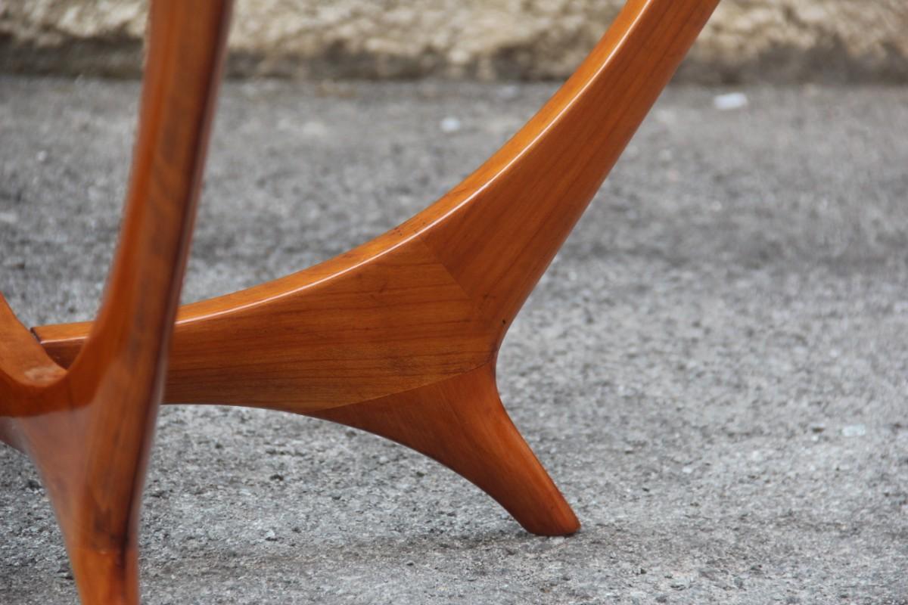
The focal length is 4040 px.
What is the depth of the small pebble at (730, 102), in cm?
342.0
